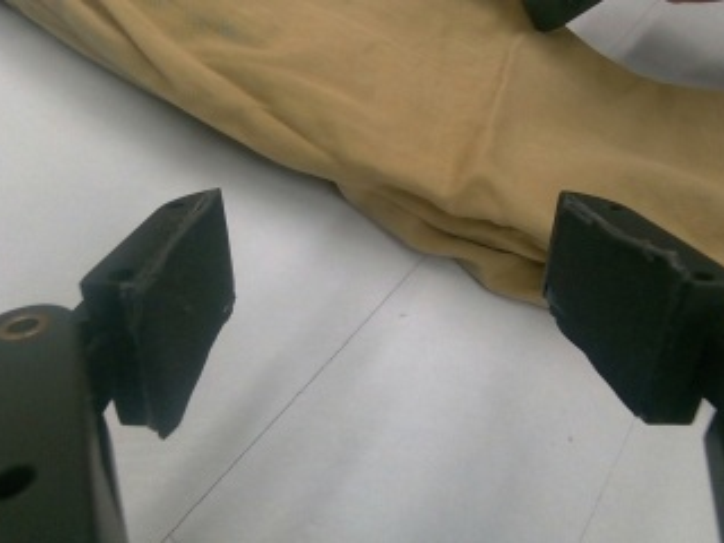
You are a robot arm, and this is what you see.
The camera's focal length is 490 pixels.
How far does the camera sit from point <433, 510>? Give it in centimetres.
About 14.2 centimetres

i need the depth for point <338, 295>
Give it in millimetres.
About 171 millimetres

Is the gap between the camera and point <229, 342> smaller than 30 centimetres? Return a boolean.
True

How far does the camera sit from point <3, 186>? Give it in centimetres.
About 16.5 centimetres

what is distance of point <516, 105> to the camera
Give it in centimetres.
About 22.1 centimetres

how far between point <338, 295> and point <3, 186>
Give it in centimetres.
About 12.0 centimetres

